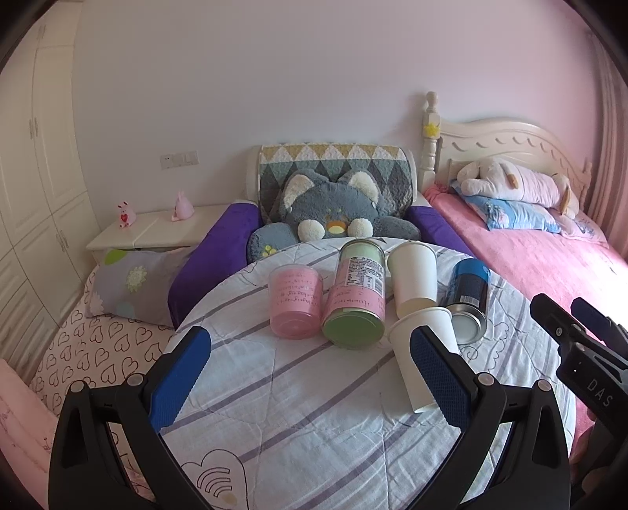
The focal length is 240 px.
Input: How is the pink cup positioned relative to the camera? Give its x, y, z in inches, where the axes are x right, y down, z forward.
Output: [-0.6, 1.2, 10.4]
Input: What are the coordinates, in inches, of the grey plush cat in a camera-centered frame with axes x right, y down, z forward?
Output: [1.2, -7.2, 34.2]
